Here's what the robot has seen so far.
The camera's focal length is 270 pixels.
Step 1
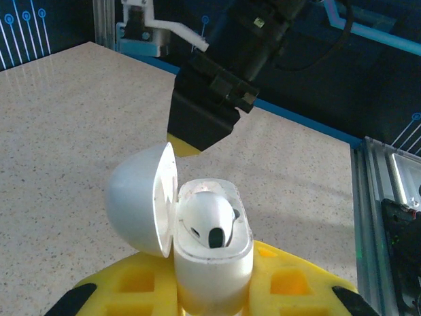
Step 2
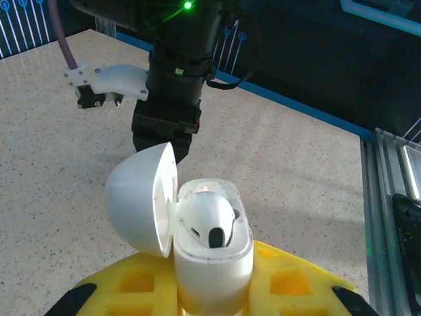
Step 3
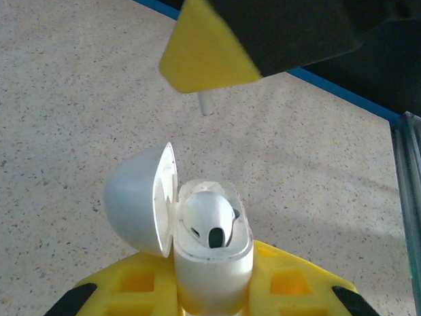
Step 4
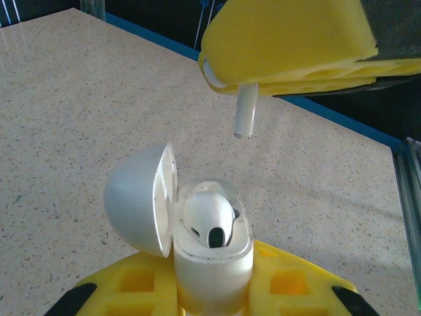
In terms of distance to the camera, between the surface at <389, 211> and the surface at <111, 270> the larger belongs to the surface at <389, 211>.
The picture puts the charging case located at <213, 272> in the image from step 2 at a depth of 0.058 meters.
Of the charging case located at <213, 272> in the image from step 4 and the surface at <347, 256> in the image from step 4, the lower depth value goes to the charging case located at <213, 272> in the image from step 4.
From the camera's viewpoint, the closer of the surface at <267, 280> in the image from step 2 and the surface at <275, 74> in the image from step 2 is the surface at <267, 280> in the image from step 2.
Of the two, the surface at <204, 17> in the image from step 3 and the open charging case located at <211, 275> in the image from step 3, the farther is the surface at <204, 17> in the image from step 3.
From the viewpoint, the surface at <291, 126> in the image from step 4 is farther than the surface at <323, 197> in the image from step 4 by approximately 0.097 meters.
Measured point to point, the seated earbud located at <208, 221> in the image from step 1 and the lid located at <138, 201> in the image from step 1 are 0.017 meters apart.
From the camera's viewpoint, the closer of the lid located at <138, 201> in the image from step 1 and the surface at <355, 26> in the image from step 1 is the lid located at <138, 201> in the image from step 1.
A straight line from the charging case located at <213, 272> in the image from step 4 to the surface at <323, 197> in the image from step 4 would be 0.337 meters long.
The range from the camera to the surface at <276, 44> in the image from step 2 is 0.588 meters.
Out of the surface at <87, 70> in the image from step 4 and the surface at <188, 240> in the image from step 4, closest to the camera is the surface at <188, 240> in the image from step 4.
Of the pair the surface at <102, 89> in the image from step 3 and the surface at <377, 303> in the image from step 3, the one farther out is the surface at <102, 89> in the image from step 3.
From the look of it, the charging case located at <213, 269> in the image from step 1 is 0.057 meters from the camera.
